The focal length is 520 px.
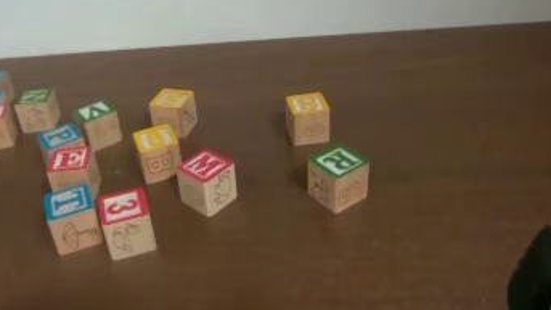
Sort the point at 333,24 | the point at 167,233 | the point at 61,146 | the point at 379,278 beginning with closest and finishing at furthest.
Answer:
the point at 379,278 < the point at 167,233 < the point at 61,146 < the point at 333,24

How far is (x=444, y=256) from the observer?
33.4cm

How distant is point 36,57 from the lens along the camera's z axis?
607 mm

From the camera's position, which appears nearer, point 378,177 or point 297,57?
point 378,177

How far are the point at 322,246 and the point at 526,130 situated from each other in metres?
0.214

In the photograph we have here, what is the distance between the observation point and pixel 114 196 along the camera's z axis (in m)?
0.337

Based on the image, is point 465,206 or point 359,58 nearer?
point 465,206

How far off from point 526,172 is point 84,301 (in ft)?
1.034

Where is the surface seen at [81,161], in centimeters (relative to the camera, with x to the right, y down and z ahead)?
(-14.2, 0.5, 36.9)

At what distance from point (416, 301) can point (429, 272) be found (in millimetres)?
23

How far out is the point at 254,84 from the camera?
1.731ft

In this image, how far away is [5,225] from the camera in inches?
14.30

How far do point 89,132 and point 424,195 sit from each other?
0.876 ft

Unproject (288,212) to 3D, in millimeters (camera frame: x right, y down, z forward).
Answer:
(7, 39, 369)

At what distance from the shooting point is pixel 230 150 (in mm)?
431

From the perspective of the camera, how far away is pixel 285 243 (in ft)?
1.130

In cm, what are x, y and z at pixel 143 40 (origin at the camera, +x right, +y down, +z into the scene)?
(-16.0, -13.8, 61.0)

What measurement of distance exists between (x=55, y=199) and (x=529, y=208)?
313mm

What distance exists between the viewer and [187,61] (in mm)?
579

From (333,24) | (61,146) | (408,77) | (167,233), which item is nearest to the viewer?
(167,233)

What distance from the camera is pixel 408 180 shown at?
1.294 feet
